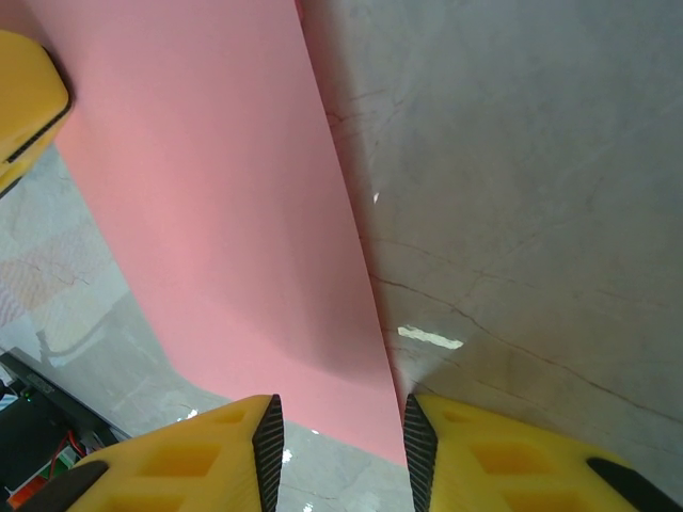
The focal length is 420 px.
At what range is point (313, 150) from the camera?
0.070m

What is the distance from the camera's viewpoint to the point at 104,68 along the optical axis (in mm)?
90

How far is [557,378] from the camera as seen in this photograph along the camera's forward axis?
0.220 feet

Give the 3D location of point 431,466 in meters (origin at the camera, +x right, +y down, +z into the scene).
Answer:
(0.016, 0.035, 0.069)

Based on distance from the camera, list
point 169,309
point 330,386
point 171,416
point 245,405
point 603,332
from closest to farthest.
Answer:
point 603,332 < point 245,405 < point 330,386 < point 169,309 < point 171,416

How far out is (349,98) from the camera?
6.1cm

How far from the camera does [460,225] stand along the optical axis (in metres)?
0.062

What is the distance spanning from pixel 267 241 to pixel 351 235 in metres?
0.023

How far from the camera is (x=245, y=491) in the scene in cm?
6.4

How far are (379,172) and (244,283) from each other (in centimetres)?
5.2

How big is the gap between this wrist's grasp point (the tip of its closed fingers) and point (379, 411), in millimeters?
12

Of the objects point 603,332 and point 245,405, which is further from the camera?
point 245,405

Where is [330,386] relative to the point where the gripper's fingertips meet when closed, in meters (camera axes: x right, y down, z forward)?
(-0.003, -0.002, 0.015)

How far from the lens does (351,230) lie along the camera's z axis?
0.246ft

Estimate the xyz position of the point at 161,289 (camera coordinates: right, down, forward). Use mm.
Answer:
(-56, 10, 133)

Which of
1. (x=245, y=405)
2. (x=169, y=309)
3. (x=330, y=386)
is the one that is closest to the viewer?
(x=245, y=405)

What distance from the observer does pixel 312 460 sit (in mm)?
140

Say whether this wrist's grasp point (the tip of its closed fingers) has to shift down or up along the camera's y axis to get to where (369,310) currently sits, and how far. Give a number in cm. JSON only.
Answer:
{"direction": "up", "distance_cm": 2.4}

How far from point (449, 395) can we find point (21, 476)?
41.6cm

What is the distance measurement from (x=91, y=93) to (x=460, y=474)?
109 mm

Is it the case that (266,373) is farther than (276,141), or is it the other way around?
(266,373)

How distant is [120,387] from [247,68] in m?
0.226

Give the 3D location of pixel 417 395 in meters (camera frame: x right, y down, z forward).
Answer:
(0.017, 0.029, 0.087)

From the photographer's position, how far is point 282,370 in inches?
4.62

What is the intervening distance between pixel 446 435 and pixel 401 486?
0.056 m

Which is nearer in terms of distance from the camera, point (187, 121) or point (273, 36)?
point (273, 36)

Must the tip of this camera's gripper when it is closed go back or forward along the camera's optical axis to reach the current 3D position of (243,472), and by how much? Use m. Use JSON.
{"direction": "back", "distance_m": 0.029}
